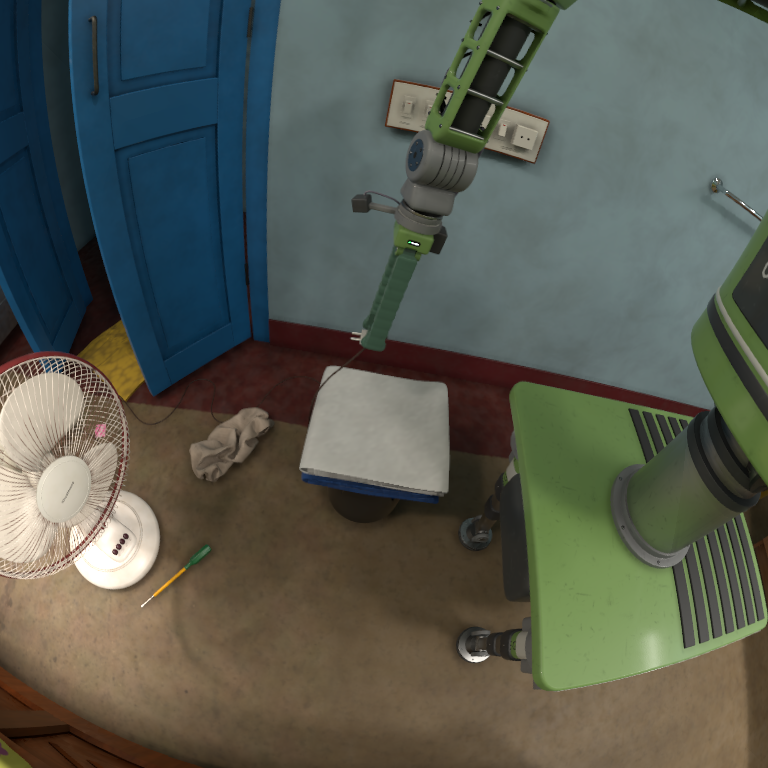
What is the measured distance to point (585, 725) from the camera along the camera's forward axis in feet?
2.099

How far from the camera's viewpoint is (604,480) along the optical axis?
56.0cm

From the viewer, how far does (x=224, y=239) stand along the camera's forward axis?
979 millimetres

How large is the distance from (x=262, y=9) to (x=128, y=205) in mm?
557

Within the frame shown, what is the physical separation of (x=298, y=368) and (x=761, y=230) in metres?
1.263

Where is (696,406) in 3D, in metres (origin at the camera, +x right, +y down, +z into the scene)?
(1.447, 0.104, 1.383)

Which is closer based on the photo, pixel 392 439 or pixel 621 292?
pixel 392 439

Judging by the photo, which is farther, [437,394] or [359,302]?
[359,302]

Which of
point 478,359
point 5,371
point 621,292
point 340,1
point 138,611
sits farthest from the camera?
point 478,359

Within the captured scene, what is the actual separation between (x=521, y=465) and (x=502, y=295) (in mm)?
686

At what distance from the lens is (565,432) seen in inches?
24.24

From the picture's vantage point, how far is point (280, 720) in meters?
0.609

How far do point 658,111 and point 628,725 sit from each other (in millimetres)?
1639

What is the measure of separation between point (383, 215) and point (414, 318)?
362 millimetres

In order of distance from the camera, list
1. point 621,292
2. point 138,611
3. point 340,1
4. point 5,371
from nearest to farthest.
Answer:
1. point 5,371
2. point 340,1
3. point 138,611
4. point 621,292

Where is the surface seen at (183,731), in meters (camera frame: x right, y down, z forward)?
(-0.450, 0.779, 0.533)

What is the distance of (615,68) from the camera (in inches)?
22.54

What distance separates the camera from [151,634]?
66.9 centimetres

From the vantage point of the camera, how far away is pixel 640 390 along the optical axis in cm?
135.1

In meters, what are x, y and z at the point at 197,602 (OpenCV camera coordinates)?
(-0.449, 0.526, 0.755)

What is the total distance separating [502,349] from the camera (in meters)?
1.275

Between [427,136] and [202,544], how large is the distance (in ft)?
3.241
